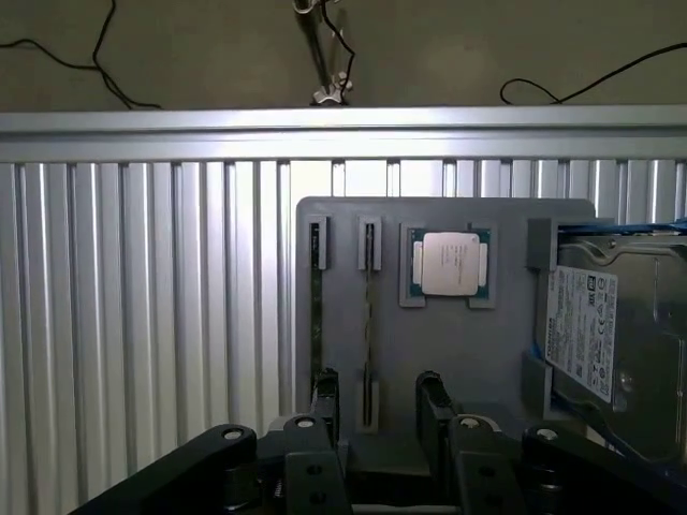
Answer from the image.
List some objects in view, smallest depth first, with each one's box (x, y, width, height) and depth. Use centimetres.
silver hard drive: [539, 234, 148, 232], 19.4 cm
silver computer processor: [412, 232, 76, 64], 28.0 cm
gray plastic tray: [295, 197, 300, 243], 29.5 cm

